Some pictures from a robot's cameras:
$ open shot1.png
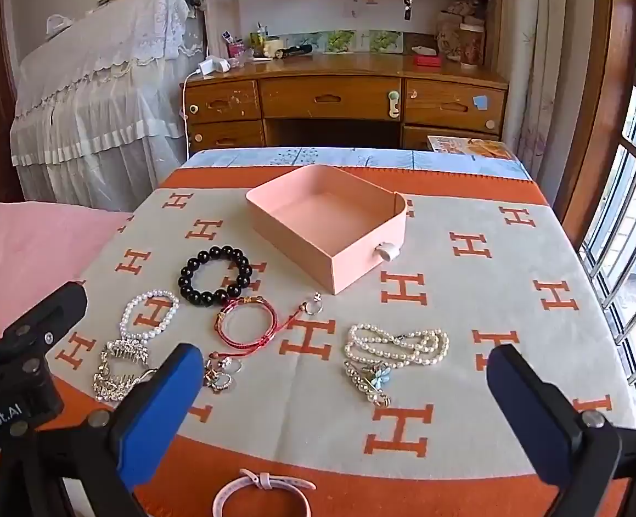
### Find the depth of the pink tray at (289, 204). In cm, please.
Around 46.8 centimetres

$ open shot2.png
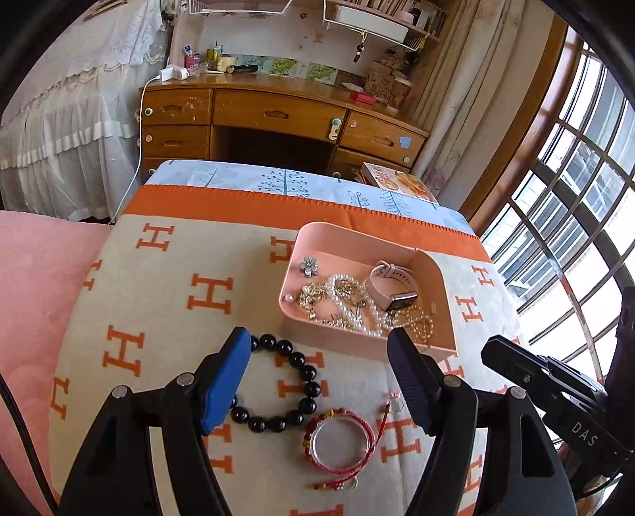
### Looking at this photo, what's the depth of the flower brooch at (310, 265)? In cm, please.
Around 27.0 centimetres

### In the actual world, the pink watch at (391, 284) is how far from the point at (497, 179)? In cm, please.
Around 71.4 centimetres

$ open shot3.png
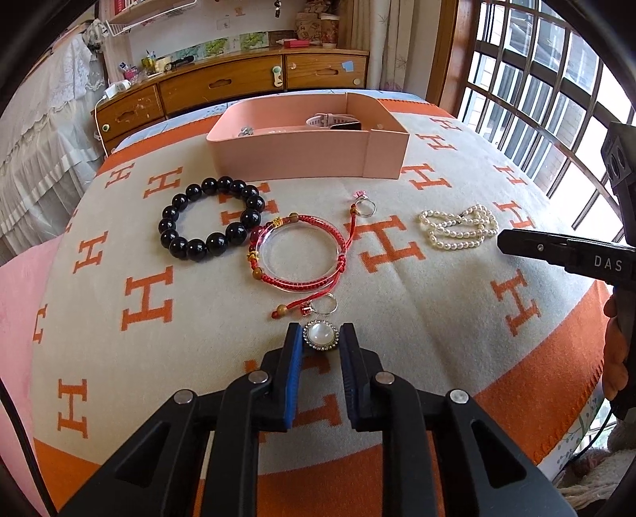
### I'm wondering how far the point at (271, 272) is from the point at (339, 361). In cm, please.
Around 6.6 centimetres

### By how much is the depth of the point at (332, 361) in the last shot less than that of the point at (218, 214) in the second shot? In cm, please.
18.4 centimetres

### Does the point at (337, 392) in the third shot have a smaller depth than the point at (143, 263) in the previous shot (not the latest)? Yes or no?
Yes

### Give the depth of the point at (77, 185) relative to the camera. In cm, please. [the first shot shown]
Around 140.9 centimetres

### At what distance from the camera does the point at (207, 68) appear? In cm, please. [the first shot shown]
Around 112.9 centimetres

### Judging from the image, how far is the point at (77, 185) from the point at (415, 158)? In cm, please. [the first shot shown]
Around 169.0 centimetres

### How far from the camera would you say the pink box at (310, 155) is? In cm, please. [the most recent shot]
Around 19.3 centimetres

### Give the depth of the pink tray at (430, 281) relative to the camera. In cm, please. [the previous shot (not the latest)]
Around 27.8 centimetres

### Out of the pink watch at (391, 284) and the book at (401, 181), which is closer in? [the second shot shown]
The pink watch

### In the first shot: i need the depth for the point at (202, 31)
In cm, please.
Around 118.4 centimetres

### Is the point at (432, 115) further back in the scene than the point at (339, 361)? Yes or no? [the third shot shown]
Yes

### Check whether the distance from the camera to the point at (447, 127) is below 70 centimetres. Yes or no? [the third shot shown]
Yes

